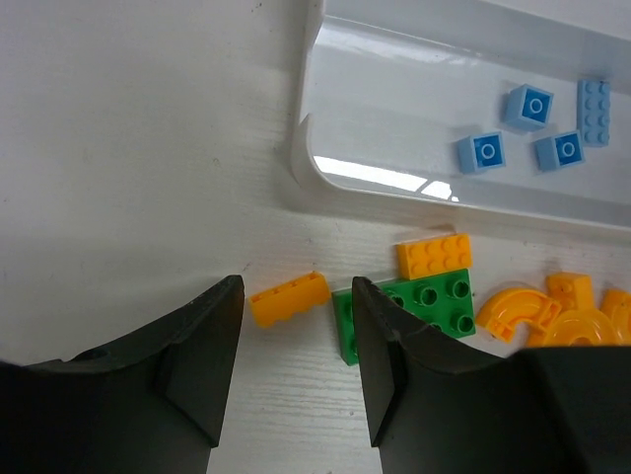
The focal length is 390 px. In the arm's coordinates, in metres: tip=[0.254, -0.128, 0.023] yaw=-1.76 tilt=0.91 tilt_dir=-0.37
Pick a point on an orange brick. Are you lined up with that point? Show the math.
Orange brick: at (448, 254)
Where the gripper would land, going straight down: (299, 282)
Offset right in the picture ≈ 0.068 m
Offset up in the picture ≈ 0.010 m
Picture right, in the arm's axes = (cos(yaw), sin(yaw)) = (cos(-1.76), sin(-1.76)) = (-0.188, -0.982)
Picture up, in the arm's axes = (-sin(yaw), cos(yaw)) = (0.982, -0.188)
Move = offset right × picture right + offset up × picture up = 0.068 × (-0.188, -0.982) + 0.010 × (0.982, -0.188) = (-0.003, -0.069) m
Target = tip + move = (0.254, -0.128) + (-0.003, -0.069) = (0.251, -0.197) m
Distance to move = √((-0.003)² + (-0.069)²) = 0.069 m
Lined up (within 0.02 m)? 0.069 ≥ 0.02, so no
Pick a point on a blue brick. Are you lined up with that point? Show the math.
Blue brick: at (593, 114)
Where the gripper would land, going straight down: (299, 282)
Offset right in the picture ≈ 0.149 m
Offset up in the picture ≈ 0.078 m
Picture right, in the arm's axes = (cos(yaw), sin(yaw)) = (cos(-1.76), sin(-1.76)) = (-0.188, -0.982)
Picture up, in the arm's axes = (-sin(yaw), cos(yaw)) = (0.982, -0.188)
Move = offset right × picture right + offset up × picture up = 0.149 × (-0.188, -0.982) + 0.078 × (0.982, -0.188) = (0.049, -0.161) m
Target = tip + move = (0.254, -0.128) + (0.049, -0.161) = (0.303, -0.289) m
Distance to move = √(0.049² + (-0.161)²) = 0.168 m
Lined up (within 0.02 m)? 0.168 ≥ 0.02, so no
